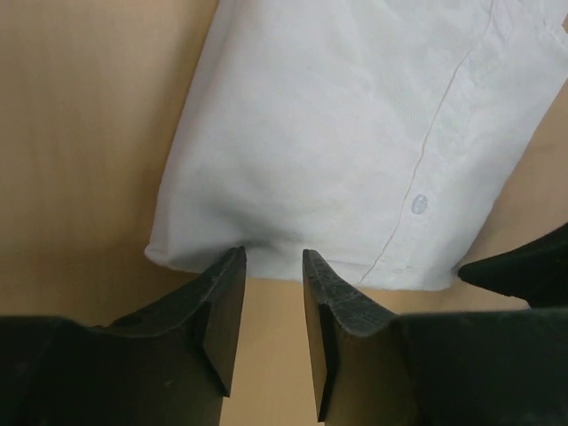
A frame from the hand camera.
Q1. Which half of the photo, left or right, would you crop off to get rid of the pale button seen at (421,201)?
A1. right

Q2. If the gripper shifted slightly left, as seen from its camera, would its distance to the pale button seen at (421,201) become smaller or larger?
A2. larger

